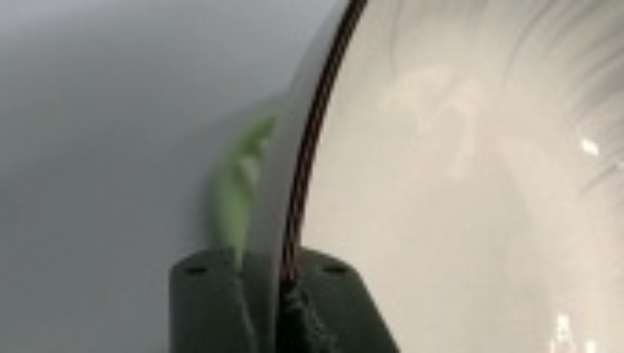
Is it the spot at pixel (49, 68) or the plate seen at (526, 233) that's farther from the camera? The spot at pixel (49, 68)
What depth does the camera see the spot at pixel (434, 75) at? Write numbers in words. Seventeen centimetres
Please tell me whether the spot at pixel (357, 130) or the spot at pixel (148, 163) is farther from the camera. The spot at pixel (148, 163)
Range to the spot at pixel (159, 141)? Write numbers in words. Twenty-four centimetres
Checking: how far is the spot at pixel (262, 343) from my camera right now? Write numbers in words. Nine centimetres
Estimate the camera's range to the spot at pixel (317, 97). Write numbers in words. Ten centimetres
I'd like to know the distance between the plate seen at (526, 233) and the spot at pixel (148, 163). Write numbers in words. Eleven centimetres
